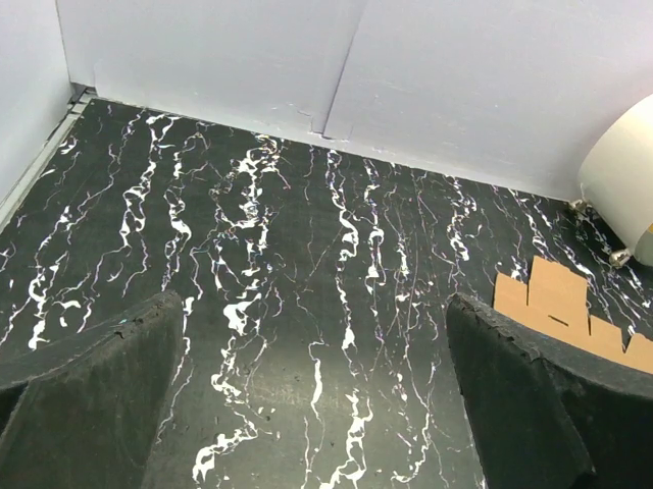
- Pixel <270, 255> is how far from the camera?
- 53.9 centimeters
- Depth estimate for pixel <97, 287>, please.
- 44.8 centimeters
- What's the depth to pixel <89, 68>?
- 65.2 centimeters
